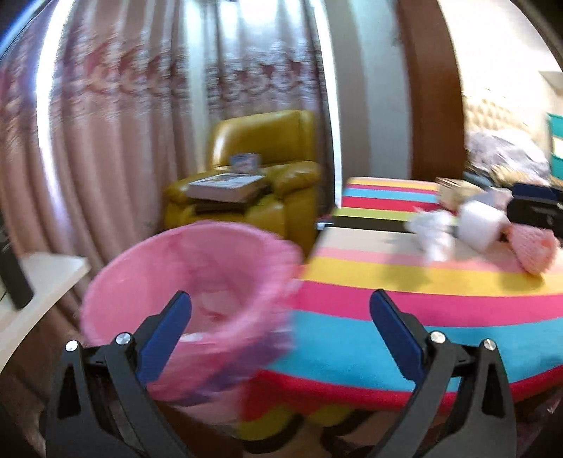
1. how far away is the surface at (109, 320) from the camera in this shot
Approximately 18.0 centimeters.
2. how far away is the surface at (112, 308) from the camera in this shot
Approximately 20.0 centimeters.
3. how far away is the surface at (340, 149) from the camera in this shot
Approximately 152.3 centimeters.
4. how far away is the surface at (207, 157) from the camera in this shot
Approximately 163.6 centimeters.
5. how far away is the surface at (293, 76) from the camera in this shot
Approximately 147.2 centimeters.
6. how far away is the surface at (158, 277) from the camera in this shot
Approximately 29.1 centimeters.
